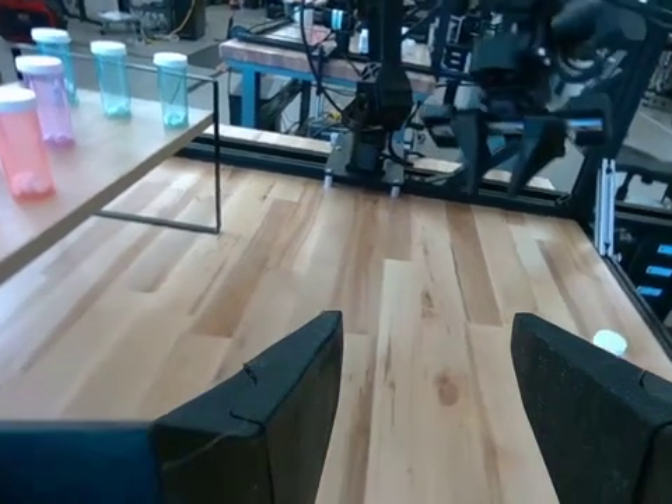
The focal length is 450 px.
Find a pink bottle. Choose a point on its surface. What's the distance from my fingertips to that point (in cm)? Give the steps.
Where the fingertips would meet: pixel (436, 335), depth ~ 11.0 cm
Pink bottle: pixel (7, 102), depth ~ 25.5 cm
Forward = object depth - fingertip depth = 25.5 - 11.0 = 14.5 cm
Right of the fingertips ~ -23.0 cm
Down from the fingertips ~ -10.6 cm
Straight-line distance = sqrt(forward**2 + right**2 + down**2) = sqrt(14.5**2 + (-23.0)**2 + (-10.6)**2) = 29.2 cm
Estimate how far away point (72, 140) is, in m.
0.360
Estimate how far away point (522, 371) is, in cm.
9.9
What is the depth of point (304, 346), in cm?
8.3
